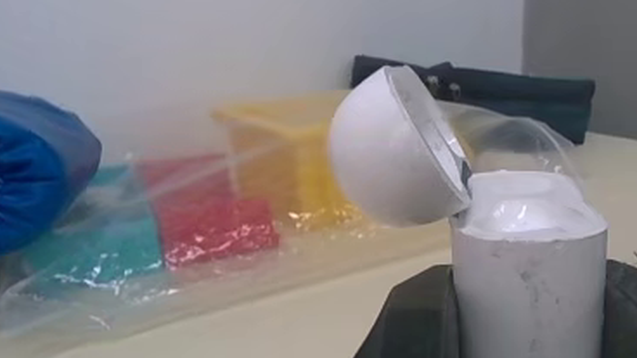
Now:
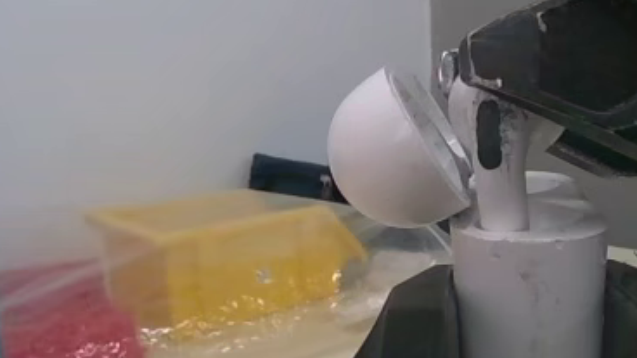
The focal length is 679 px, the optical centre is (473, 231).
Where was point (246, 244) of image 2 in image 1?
hidden
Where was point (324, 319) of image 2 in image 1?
hidden
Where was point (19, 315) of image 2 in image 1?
[175, 200]
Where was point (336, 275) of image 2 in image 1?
hidden
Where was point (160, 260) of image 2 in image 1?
[294, 151]
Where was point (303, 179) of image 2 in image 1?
hidden
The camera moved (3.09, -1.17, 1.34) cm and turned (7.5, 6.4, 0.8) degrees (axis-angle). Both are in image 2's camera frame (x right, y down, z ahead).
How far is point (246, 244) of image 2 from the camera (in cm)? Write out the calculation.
Same point in image 1: hidden, so can't triangulate
Depth ≈ 50.2 cm
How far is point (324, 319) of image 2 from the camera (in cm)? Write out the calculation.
Same point in image 1: hidden, so can't triangulate
Depth ≈ 47.7 cm
